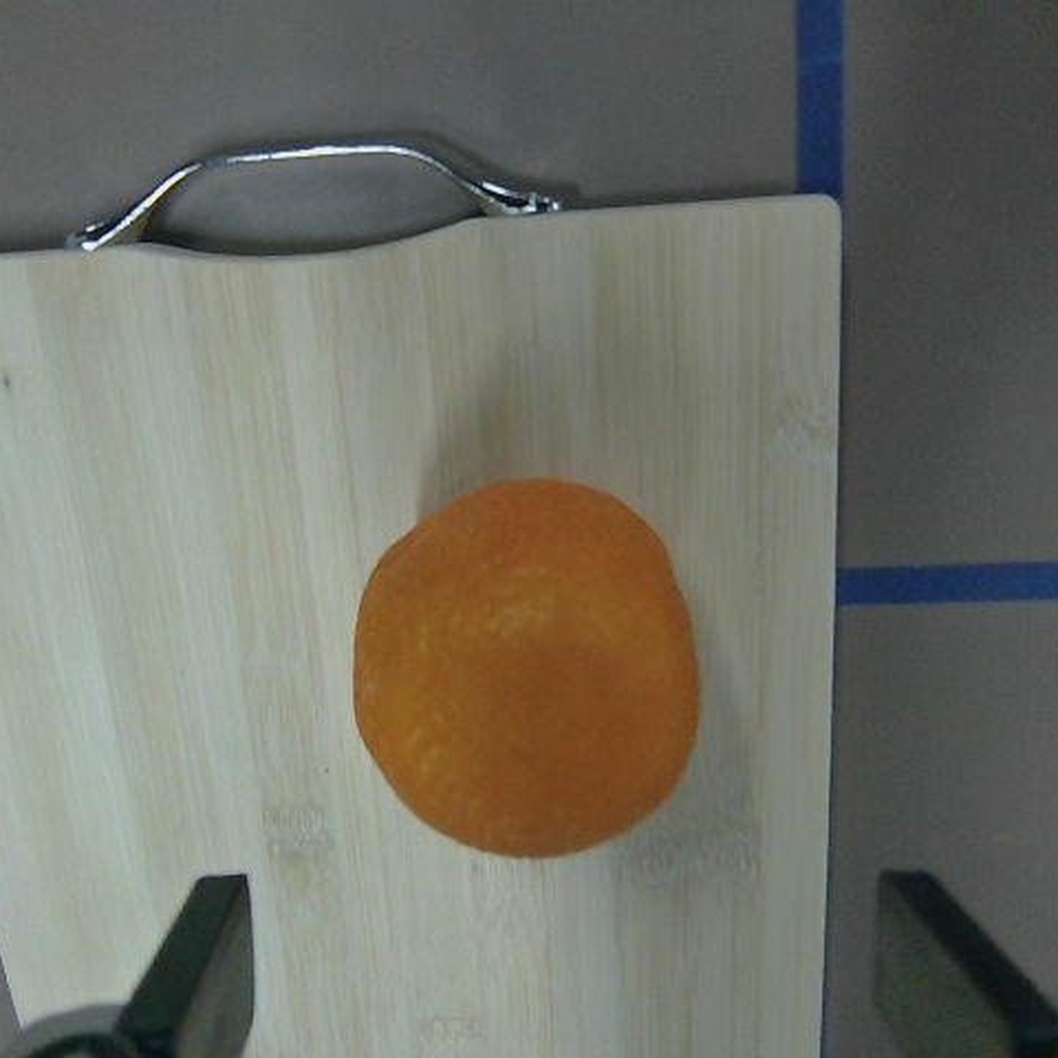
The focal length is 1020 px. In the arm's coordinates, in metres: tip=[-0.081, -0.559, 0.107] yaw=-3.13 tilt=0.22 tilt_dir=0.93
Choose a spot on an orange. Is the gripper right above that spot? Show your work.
Orange: at (530, 668)
Where the gripper would land: (564, 805)
Error right in the picture ≈ -0.006 m
Error up in the picture ≈ 0.026 m
Picture right, in the arm's axes = (cos(yaw), sin(yaw)) = (cos(-3.13), sin(-3.13)) = (-1.000, -0.012)
Picture up, in the arm's axes = (-sin(yaw), cos(yaw)) = (0.012, -1.000)
Move = error right * picture right + error up * picture up = -0.006 * (-1.000, -0.012) + 0.026 * (0.012, -1.000) = (0.006, -0.026) m
Goal = tip + move = (-0.081, -0.559) + (0.006, -0.026) = (-0.075, -0.585) m
Distance to move = sqrt(0.006^2 + (-0.026)^2) = 0.027 m
Lined up (within 0.02 m)? 0.027 >= 0.02, so no
